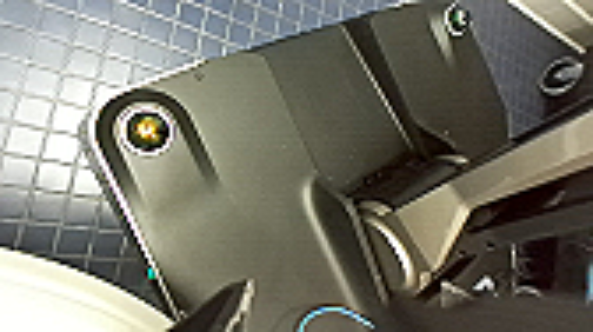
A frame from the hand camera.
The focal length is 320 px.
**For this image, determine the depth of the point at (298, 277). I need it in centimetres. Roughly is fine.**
41cm

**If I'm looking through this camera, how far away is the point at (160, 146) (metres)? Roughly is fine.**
0.35m

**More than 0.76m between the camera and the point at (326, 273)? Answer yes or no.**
no

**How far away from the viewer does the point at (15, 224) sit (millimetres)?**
546mm

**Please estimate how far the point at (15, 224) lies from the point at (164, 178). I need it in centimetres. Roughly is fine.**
39cm

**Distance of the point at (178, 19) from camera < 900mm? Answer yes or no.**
yes

